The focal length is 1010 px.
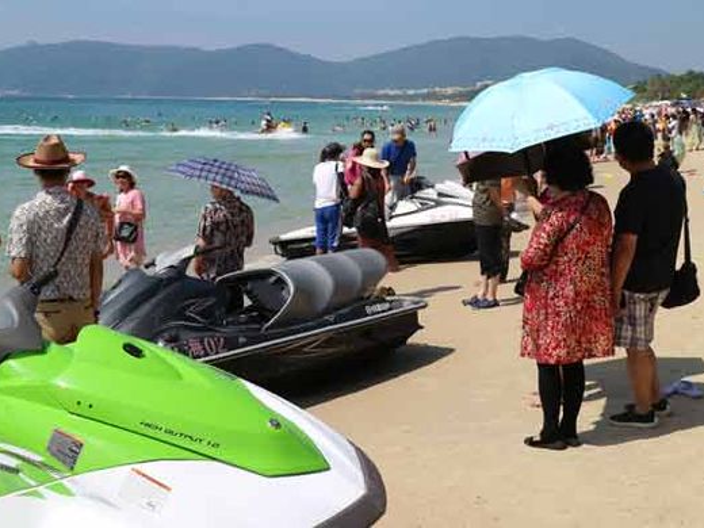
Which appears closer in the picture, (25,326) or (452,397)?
(25,326)

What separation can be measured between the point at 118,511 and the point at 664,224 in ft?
12.2

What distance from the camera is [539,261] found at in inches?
208

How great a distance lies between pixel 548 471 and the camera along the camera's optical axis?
207 inches

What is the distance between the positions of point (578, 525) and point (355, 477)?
1818 mm

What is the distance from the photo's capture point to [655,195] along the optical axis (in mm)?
5463

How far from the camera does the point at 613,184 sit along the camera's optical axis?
957 inches

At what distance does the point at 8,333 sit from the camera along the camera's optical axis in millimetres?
3072

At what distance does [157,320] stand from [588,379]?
300 cm

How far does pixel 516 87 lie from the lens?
5.73 metres

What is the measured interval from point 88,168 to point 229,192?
26233 mm

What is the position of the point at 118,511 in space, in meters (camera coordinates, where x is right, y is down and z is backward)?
(-0.64, 0.68, -2.79)

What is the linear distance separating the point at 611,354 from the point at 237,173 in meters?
3.51

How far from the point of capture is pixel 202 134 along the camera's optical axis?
64075 mm

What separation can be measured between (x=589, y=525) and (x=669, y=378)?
105 inches

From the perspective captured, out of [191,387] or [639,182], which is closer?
[191,387]

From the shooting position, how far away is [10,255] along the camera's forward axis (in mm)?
5546

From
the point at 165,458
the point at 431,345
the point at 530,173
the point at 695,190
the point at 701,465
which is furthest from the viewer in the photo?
the point at 695,190

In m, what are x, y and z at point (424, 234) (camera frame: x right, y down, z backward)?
(0.96, -0.39, -13.44)

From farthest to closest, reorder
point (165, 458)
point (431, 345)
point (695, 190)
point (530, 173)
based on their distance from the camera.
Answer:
point (695, 190) → point (431, 345) → point (530, 173) → point (165, 458)

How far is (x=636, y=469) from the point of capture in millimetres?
5232

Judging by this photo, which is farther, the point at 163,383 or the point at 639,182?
the point at 639,182

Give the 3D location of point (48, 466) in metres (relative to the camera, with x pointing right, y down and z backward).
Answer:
(-0.86, 0.57, -2.87)
